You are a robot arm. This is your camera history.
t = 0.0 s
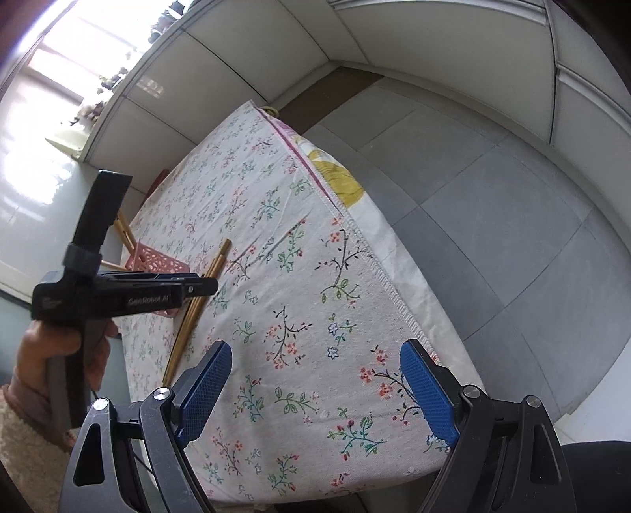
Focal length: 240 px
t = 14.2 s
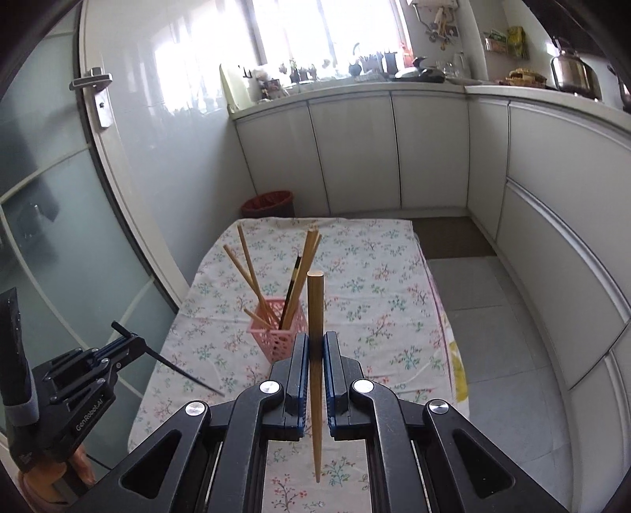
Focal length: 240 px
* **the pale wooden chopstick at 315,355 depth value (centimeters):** 11.7
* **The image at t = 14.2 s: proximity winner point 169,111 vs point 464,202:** point 169,111
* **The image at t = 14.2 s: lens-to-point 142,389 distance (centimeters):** 39.2
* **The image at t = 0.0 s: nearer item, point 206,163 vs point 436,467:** point 436,467
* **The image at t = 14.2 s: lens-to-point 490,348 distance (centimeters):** 62.1
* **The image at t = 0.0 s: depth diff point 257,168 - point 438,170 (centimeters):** -17.1
